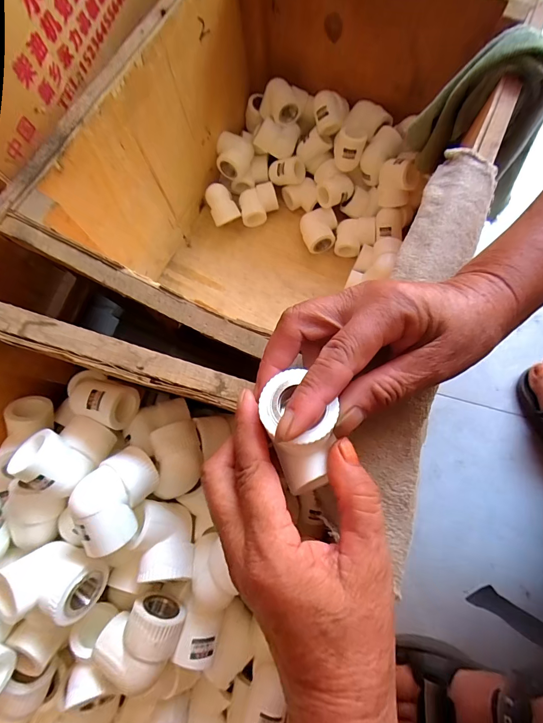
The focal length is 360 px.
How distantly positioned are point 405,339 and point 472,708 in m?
0.411

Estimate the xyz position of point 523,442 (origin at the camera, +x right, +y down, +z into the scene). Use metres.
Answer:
(0.326, 0.103, 0.463)

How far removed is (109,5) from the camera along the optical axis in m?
0.382

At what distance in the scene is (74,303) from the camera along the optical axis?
39.0cm

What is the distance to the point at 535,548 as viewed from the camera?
17.37 inches

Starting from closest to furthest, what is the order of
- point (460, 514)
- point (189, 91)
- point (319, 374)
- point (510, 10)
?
point (319, 374) < point (510, 10) < point (189, 91) < point (460, 514)

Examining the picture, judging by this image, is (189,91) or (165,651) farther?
(189,91)

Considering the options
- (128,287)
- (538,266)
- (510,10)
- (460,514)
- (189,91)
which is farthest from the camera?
(460,514)

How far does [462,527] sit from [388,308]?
0.403 meters

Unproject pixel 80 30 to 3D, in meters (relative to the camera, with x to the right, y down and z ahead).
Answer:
(-0.202, -0.350, 0.358)

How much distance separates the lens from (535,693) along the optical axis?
35.2 cm

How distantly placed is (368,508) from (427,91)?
21.43 inches

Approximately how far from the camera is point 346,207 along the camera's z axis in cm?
50.2

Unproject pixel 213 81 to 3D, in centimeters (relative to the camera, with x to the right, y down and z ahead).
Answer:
(-7.7, -36.8, 44.4)

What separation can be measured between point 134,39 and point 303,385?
37.6 centimetres

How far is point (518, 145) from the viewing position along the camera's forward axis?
1.063ft

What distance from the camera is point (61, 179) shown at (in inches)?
11.96

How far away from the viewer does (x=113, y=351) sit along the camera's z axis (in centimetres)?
25.3

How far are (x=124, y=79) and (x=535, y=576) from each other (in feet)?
2.266

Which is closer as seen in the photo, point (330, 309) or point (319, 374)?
point (319, 374)

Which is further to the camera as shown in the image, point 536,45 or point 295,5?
point 295,5

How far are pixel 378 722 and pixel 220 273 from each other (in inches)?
18.90

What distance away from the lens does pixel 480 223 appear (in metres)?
0.263
